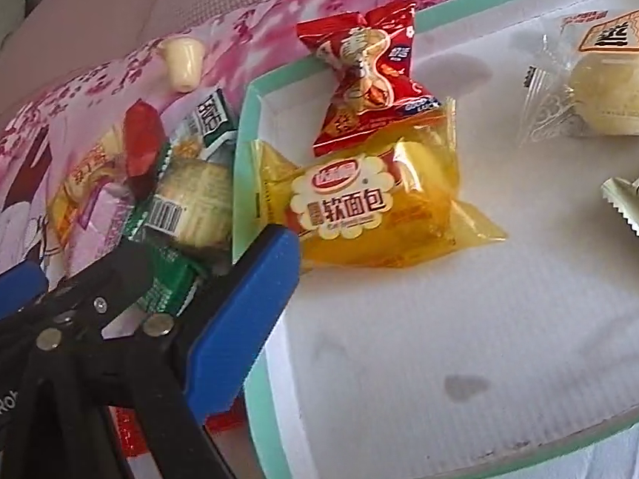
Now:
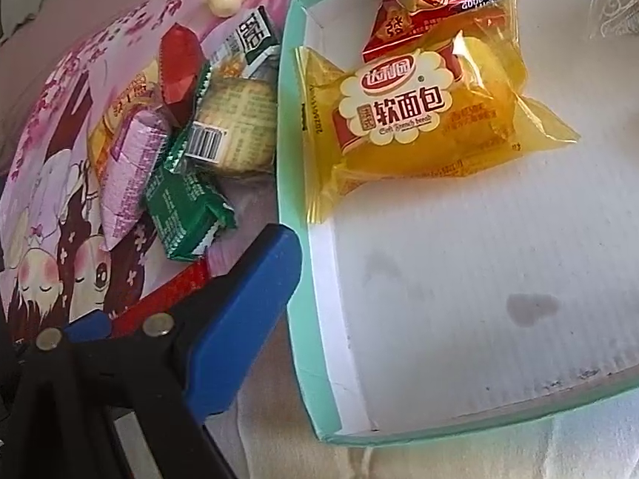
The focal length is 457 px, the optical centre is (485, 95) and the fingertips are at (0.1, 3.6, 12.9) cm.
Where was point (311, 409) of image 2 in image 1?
[267, 470]
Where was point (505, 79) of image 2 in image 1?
[441, 183]
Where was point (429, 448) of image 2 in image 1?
out of view
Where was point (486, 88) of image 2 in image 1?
[423, 191]
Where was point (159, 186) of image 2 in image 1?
[123, 253]
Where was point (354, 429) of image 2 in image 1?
out of view
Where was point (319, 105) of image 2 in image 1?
[273, 198]
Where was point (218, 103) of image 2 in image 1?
[178, 180]
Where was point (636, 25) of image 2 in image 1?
[566, 129]
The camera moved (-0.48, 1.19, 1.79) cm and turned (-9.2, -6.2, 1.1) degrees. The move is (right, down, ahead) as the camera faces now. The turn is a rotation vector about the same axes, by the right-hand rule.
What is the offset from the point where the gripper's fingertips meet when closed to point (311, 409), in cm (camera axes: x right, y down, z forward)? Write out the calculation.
In image 1: (267, 470)
Lens distortion: too large to triangulate
Depth: about 12.0 cm
Right of the camera: about -5.9 cm
Down from the camera: about 10.7 cm
From the fingertips = (right, down, depth) - fingertips = (-5.9, 10.7, 12.0) - (0.1, 3.6, 12.9) = (-6.0, 7.1, -0.9) cm
Between the fingers? no
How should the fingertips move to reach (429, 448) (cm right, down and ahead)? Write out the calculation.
In image 1: out of view, so can't triangulate
Depth: about 12.9 cm
Right of the camera: about -2.0 cm
Down from the camera: about 12.9 cm
From the fingertips = (right, down, depth) - fingertips = (-2.0, 12.9, 12.9) - (0.1, 3.6, 12.9) = (-2.1, 9.3, 0.0) cm
Between the fingers? no
